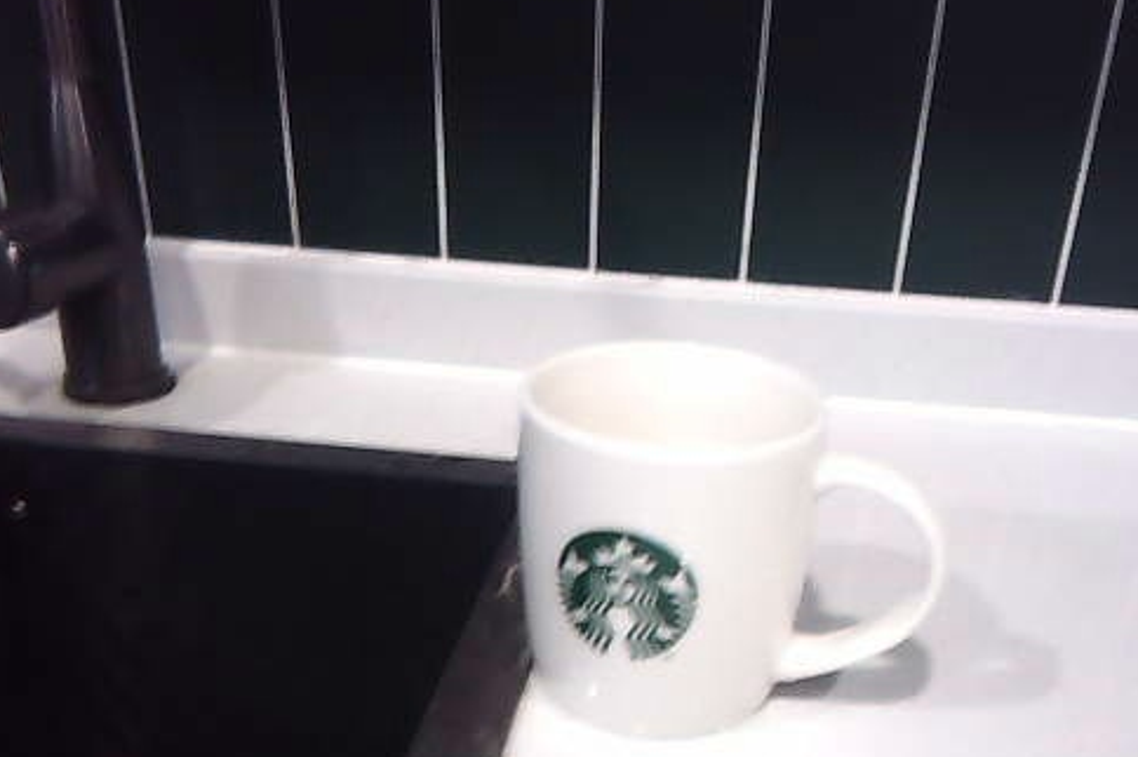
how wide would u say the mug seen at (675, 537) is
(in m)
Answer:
My estimate is 0.116 m.
